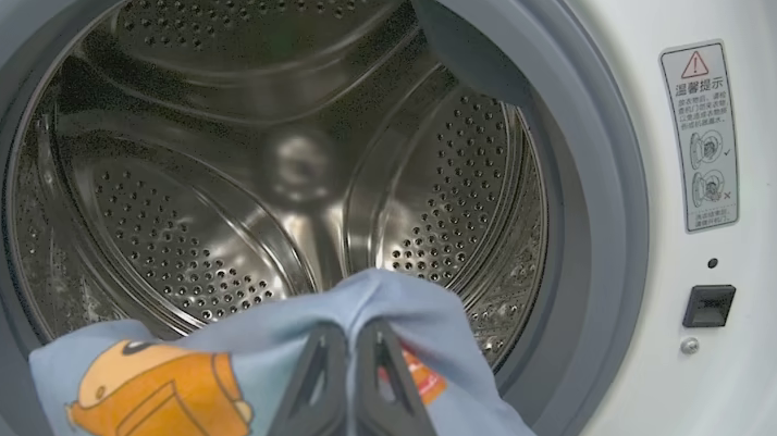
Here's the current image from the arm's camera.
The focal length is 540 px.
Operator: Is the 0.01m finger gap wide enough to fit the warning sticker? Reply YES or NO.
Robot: NO
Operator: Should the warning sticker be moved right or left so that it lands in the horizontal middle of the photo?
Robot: left
